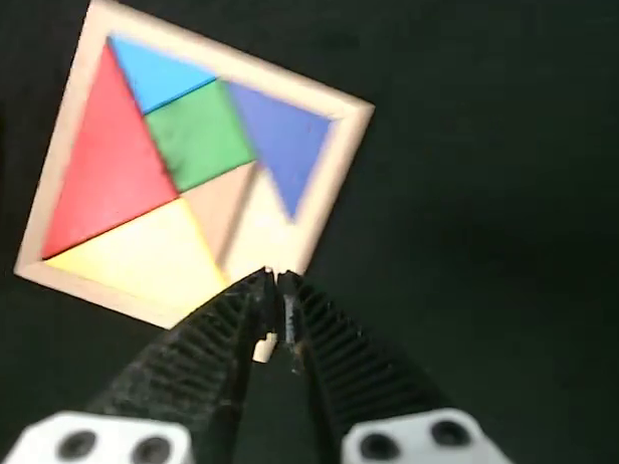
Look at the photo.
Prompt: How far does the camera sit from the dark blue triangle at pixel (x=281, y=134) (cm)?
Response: 19 cm

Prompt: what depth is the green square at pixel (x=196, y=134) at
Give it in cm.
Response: 19 cm

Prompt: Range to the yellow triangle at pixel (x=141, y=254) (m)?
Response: 0.21 m

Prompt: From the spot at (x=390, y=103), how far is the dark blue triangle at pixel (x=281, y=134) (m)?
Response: 0.05 m

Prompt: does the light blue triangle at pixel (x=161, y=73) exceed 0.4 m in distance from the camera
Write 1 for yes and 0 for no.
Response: 0

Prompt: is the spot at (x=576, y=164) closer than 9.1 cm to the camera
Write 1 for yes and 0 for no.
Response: 0

